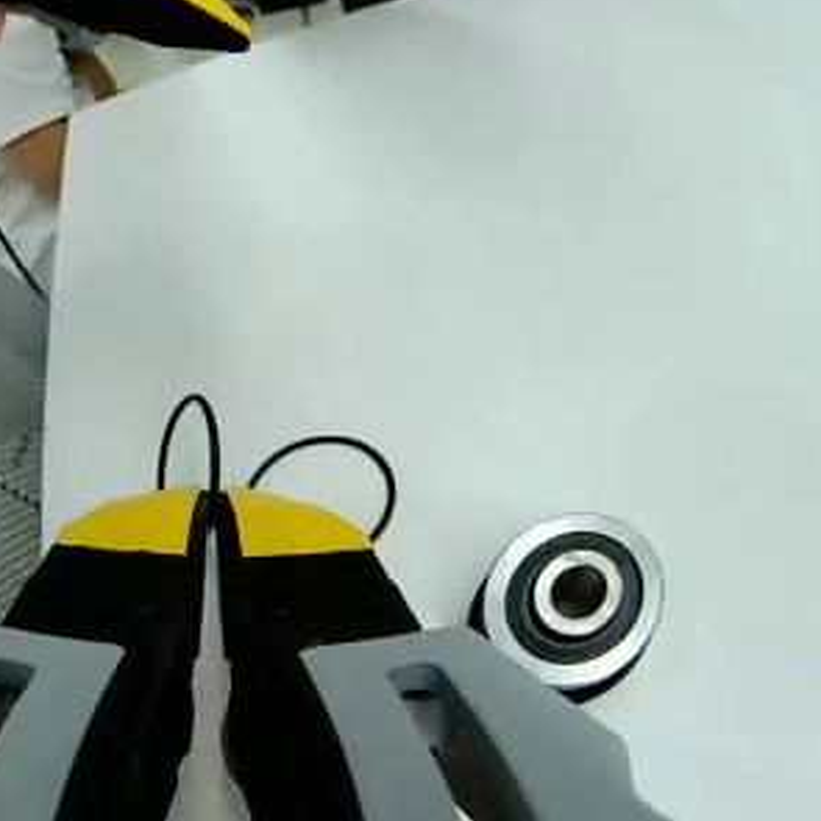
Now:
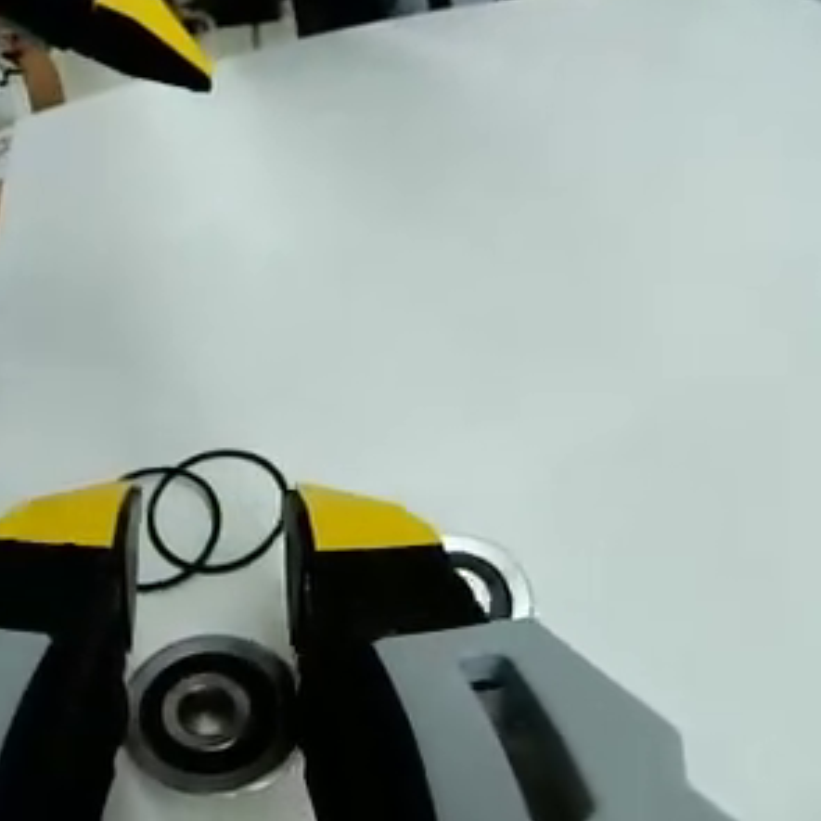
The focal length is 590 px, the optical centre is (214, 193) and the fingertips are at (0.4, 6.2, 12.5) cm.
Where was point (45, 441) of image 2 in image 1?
[123, 437]
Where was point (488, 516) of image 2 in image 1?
[596, 487]
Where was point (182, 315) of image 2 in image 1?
[256, 298]
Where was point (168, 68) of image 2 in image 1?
[204, 33]
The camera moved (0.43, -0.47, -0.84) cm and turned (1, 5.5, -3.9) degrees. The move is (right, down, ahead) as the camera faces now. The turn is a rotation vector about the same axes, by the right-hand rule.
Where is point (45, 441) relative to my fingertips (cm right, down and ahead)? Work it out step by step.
In image 1: (123, 437)
Lens distortion: too large to triangulate
Depth by eye ≈ 19.3 cm
Right of the camera ≈ -6.1 cm
Down from the camera ≈ 8.9 cm
From the fingertips = (right, down, depth) - fingertips = (-6.1, 8.9, 19.3) - (0.4, 6.2, 12.5) = (-6.5, 2.7, 6.8) cm
Would the fingertips close on that exact spot? no
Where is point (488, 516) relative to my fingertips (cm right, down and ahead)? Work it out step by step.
In image 1: (596, 487)
Lens distortion: too large to triangulate
Depth by eye ≈ 13.6 cm
Right of the camera ≈ 7.8 cm
Down from the camera ≈ 9.1 cm
From the fingertips = (right, down, depth) - fingertips = (7.8, 9.1, 13.6) - (0.4, 6.2, 12.5) = (7.4, 2.9, 1.1) cm
Would the fingertips close on that exact spot? no
